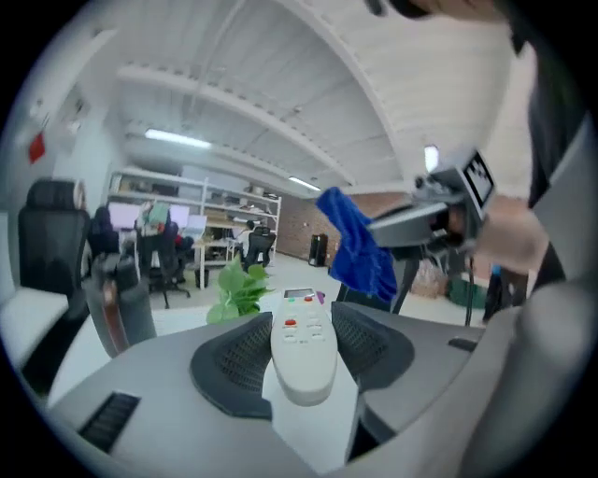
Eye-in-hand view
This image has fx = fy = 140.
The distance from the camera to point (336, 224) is 6.0 inches.
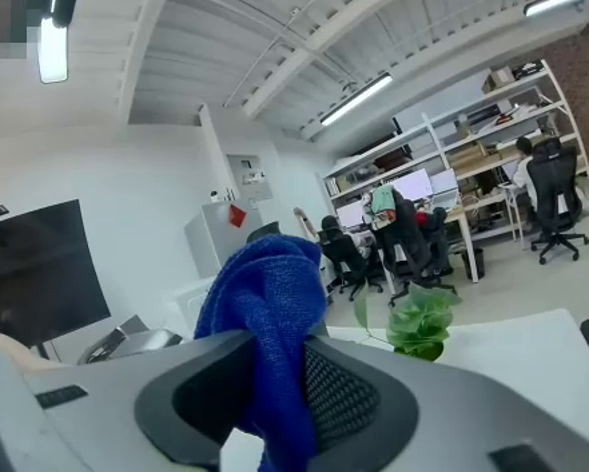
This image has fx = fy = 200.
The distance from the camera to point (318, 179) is 140.2 inches.
